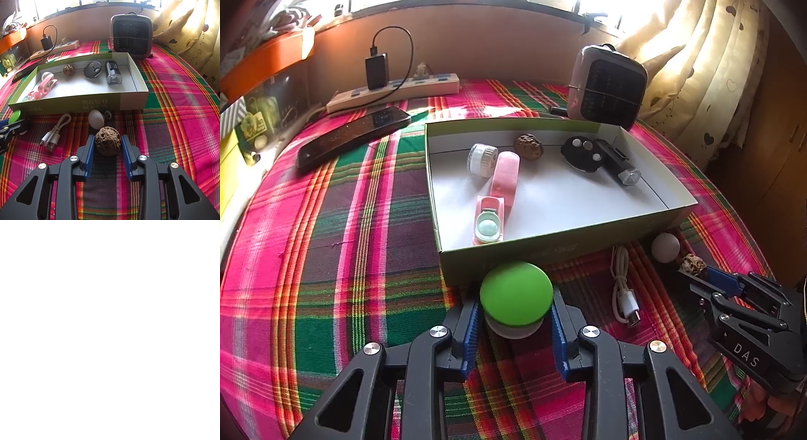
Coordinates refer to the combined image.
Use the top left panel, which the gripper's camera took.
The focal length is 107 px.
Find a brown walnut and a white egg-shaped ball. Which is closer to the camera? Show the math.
Brown walnut: at (108, 143), depth ≈ 10.1 cm
White egg-shaped ball: at (96, 118), depth ≈ 12.5 cm
Depths: 10.1 < 12.5
Answer: brown walnut
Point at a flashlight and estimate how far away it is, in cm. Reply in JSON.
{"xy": [113, 73], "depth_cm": 18.5}
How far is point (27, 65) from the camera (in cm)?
37.4
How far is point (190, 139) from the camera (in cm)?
11.6
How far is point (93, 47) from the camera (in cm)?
37.5
